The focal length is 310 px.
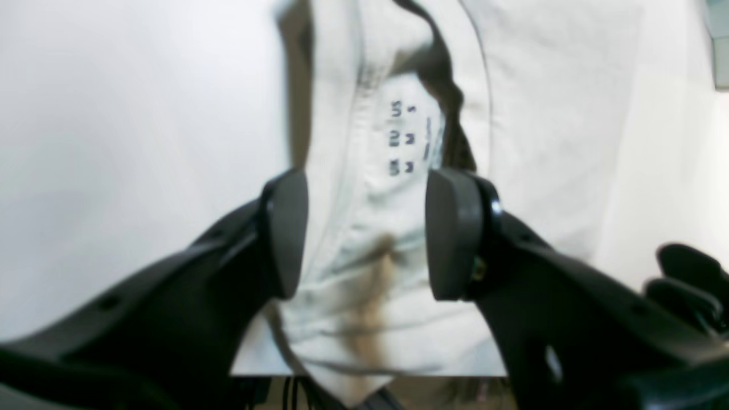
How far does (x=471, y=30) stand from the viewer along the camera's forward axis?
0.597 ft

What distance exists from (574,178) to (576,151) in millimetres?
22

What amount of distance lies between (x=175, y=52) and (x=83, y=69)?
3.3cm

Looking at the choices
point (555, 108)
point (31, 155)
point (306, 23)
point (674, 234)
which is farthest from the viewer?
point (674, 234)

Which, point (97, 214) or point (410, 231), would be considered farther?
point (410, 231)

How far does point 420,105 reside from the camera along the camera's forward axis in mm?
171

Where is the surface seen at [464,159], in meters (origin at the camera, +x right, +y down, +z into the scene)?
(0.056, -0.029, 0.185)

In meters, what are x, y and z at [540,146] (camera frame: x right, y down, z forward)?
(0.122, -0.045, 0.221)

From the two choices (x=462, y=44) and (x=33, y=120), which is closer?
(x=33, y=120)

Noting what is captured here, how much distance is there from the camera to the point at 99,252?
11.6cm

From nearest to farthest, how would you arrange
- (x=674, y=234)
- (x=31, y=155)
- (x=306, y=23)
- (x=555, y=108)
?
(x=31, y=155) → (x=306, y=23) → (x=555, y=108) → (x=674, y=234)

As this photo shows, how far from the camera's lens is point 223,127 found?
0.136m

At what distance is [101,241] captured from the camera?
4.58 inches

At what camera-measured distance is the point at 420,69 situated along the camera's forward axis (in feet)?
0.559

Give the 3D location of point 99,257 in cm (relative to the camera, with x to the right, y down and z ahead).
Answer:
(-10.3, 1.9, 11.6)

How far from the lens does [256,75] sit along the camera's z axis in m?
0.142

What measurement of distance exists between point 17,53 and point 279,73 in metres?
0.091

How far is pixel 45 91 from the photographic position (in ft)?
0.357

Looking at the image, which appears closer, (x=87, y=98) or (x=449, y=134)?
(x=87, y=98)

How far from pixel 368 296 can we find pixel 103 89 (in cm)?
14.3

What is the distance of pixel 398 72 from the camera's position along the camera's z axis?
6.46 inches

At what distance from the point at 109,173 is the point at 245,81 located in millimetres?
66
